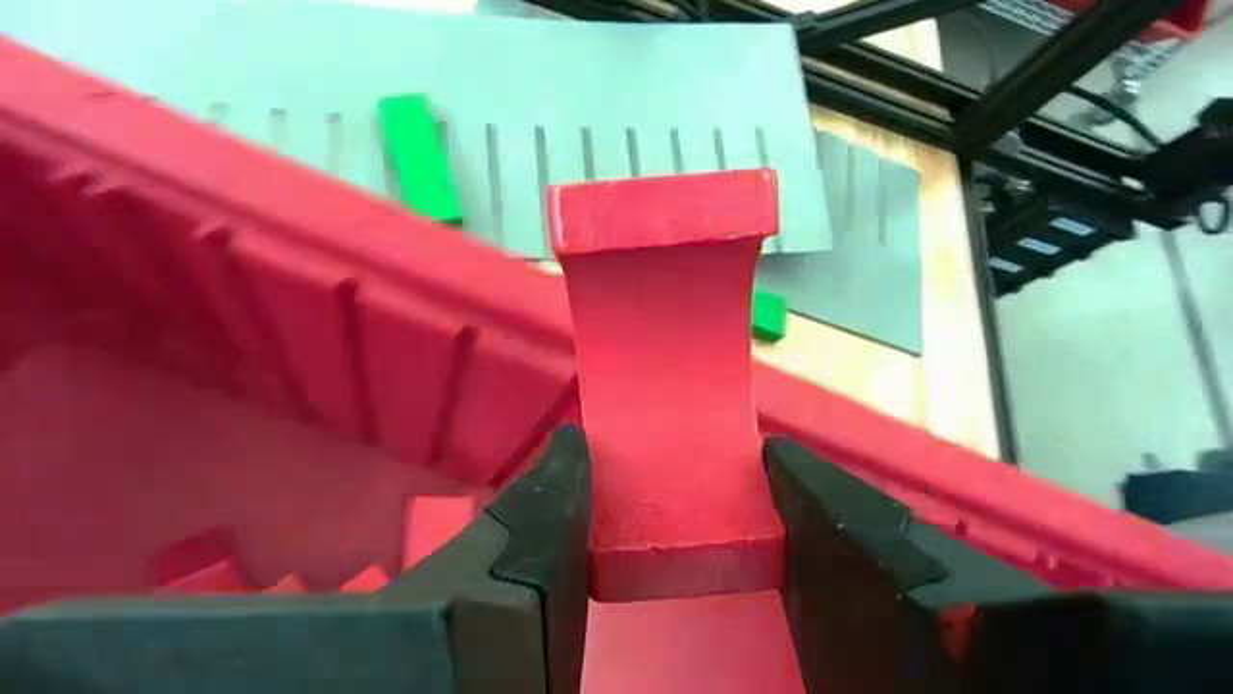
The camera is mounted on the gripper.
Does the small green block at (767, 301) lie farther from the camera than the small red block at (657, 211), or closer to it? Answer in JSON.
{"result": "farther"}
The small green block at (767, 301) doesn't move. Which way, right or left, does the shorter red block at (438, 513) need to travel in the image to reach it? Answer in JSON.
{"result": "right"}
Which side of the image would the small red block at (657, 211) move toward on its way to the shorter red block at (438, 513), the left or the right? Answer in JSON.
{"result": "left"}
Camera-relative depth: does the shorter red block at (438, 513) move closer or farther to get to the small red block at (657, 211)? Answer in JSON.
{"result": "closer"}
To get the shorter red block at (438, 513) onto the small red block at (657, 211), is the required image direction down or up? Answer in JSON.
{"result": "up"}
